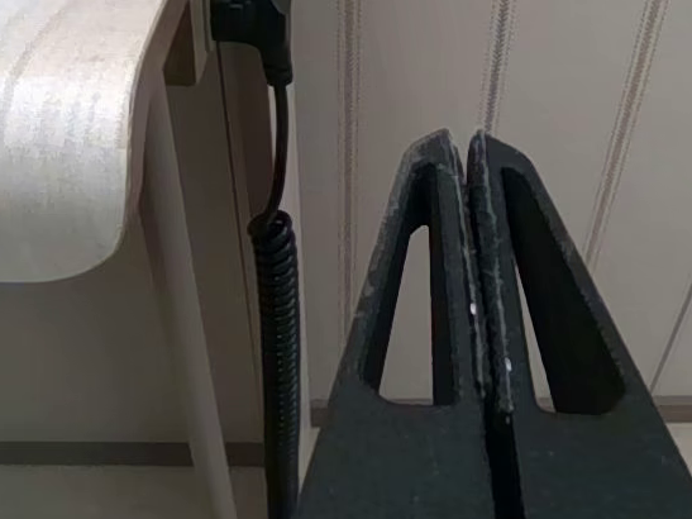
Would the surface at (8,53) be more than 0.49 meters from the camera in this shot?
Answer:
No.
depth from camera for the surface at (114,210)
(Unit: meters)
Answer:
0.269 meters.
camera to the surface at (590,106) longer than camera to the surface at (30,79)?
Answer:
Yes.
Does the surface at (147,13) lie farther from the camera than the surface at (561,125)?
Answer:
No.
